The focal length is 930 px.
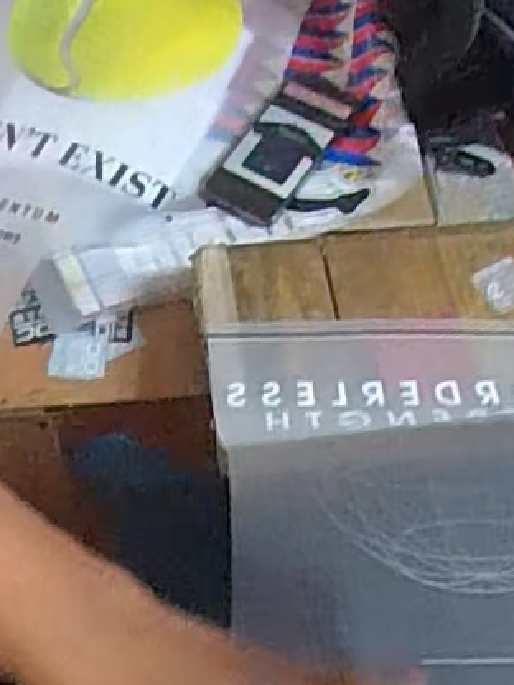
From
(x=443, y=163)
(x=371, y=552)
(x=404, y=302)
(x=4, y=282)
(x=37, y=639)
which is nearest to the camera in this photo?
(x=37, y=639)

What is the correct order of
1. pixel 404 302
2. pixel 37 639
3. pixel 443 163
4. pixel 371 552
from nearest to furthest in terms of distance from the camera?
pixel 37 639, pixel 371 552, pixel 404 302, pixel 443 163

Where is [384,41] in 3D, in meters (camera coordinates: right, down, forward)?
(0.128, -0.302, 0.925)

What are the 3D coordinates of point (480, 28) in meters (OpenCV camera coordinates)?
(0.195, -0.275, 0.809)

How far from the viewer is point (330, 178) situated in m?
0.888

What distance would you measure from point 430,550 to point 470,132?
1.722 ft

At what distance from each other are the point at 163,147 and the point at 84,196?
99mm

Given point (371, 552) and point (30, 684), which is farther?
point (371, 552)

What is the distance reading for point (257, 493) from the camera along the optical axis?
512 mm

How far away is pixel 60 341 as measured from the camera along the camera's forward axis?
0.809m

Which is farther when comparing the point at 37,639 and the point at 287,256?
the point at 287,256

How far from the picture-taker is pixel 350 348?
2.339 feet

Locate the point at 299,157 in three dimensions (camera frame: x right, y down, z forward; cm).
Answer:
(4.1, -18.1, 90.2)

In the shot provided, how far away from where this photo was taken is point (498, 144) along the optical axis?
910 millimetres

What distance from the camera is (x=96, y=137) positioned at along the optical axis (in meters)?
0.878

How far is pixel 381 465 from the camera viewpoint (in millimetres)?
521

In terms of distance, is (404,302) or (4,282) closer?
(404,302)

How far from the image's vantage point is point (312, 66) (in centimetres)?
97.6

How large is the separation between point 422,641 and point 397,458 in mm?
99

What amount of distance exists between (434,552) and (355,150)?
499 mm

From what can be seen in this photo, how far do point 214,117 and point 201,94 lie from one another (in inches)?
1.20

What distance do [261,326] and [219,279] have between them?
0.201 feet

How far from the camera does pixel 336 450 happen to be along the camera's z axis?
0.537 m
